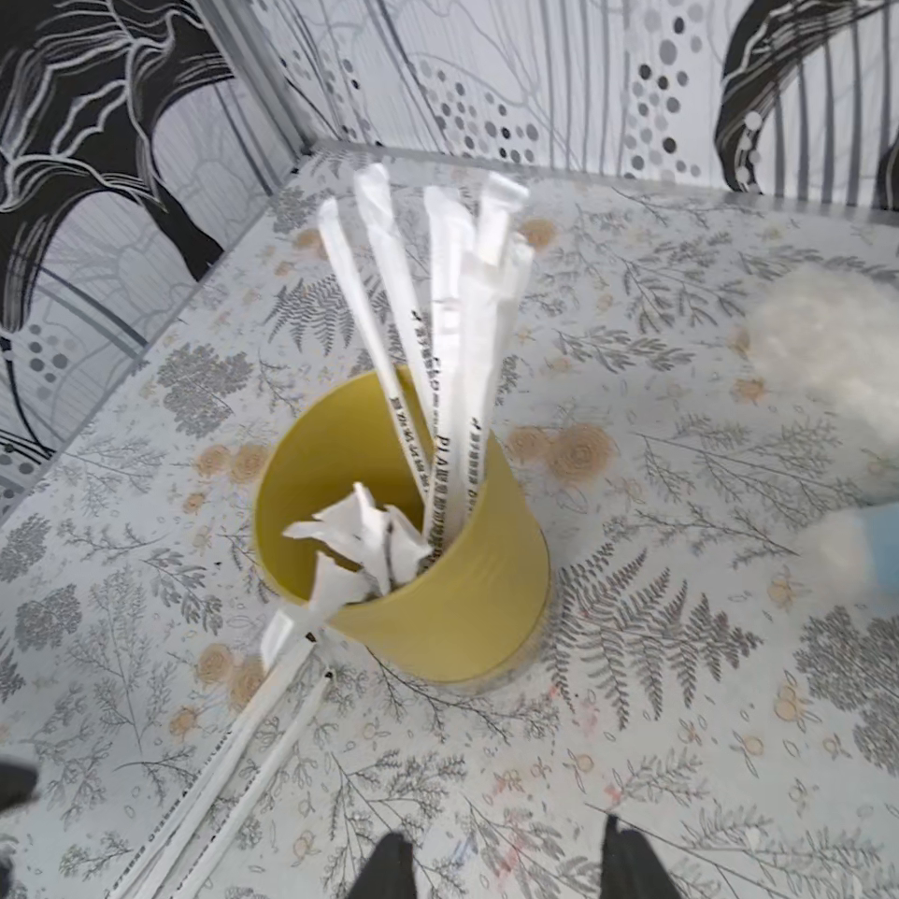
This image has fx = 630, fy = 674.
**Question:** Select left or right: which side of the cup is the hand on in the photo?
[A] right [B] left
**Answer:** [A] right

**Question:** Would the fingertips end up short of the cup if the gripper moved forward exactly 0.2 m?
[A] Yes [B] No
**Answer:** [B] No

